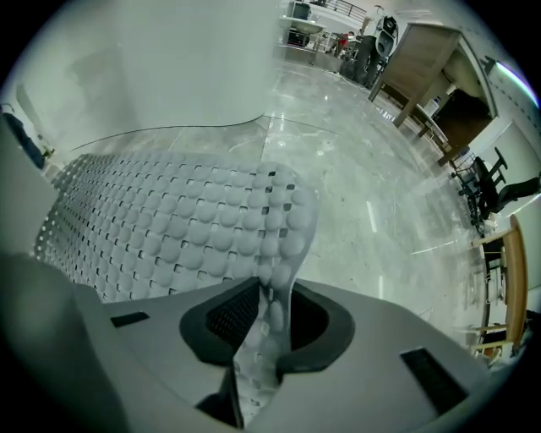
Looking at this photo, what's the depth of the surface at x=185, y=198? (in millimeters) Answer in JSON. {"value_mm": 145}
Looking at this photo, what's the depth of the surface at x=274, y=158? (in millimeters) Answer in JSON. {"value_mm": 192}
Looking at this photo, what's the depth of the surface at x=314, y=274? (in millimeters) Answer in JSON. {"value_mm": 130}
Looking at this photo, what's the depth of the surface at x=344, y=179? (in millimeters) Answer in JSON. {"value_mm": 195}
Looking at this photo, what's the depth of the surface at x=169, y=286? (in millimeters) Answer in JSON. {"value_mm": 104}
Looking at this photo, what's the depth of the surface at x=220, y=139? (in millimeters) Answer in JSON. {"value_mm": 199}
